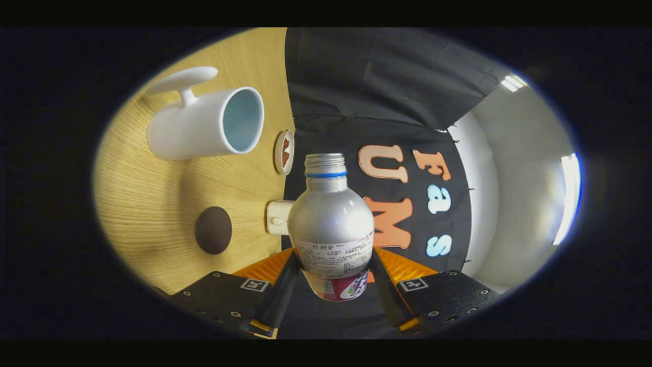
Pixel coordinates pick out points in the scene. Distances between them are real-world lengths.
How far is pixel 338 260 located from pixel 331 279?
24 millimetres

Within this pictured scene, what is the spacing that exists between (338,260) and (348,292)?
5.0 centimetres

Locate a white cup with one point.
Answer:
(204, 125)

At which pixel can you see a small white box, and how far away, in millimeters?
(279, 217), 503 millimeters

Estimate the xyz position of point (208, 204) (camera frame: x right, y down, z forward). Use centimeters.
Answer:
(-18.6, 2.4, 20.3)

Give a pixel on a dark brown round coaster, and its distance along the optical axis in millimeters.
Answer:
[213, 230], 210 millimeters

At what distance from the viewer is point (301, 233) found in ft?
0.34

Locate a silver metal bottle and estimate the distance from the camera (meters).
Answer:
(331, 219), 0.099 meters

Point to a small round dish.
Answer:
[284,152]

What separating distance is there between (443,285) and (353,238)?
6.8 cm

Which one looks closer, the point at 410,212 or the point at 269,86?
the point at 269,86

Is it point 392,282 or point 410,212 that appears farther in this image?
point 410,212

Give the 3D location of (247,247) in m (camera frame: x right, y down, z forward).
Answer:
(-0.209, 0.165, 0.361)

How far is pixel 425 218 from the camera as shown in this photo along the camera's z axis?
0.84 meters

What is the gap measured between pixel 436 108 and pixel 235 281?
124.5cm

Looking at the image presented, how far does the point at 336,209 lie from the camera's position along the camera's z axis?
102 mm

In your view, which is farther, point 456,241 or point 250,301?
point 456,241

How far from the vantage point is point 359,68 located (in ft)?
1.93

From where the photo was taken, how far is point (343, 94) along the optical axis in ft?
2.54

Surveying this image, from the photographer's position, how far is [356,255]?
0.11 metres

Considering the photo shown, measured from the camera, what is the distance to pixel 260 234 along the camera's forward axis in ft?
1.52

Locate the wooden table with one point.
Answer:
(147, 199)

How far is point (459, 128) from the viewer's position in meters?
1.17
